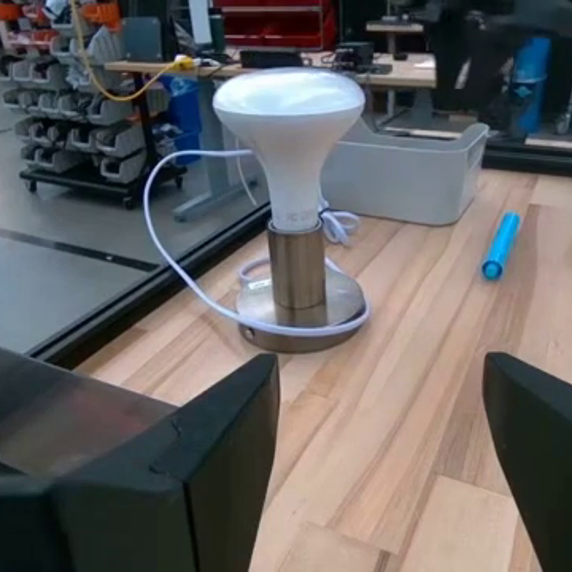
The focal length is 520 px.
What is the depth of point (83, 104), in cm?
283.6
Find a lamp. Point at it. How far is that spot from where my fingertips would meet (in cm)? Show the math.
Where the fingertips would meet: pixel (387, 381), depth ≈ 11.0 cm
Lamp: pixel (288, 110), depth ≈ 29.2 cm
Forward = object depth - fingertip depth = 29.2 - 11.0 = 18.2 cm
Right of the fingertips ≈ -3.9 cm
Down from the fingertips ≈ -12.2 cm
Total distance = sqrt(forward^2 + right^2 + down^2) = sqrt(18.2^2 + (-3.9)^2 + (-12.2)^2) = 22.3 cm
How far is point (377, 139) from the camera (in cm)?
65.5
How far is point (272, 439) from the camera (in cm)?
9.7
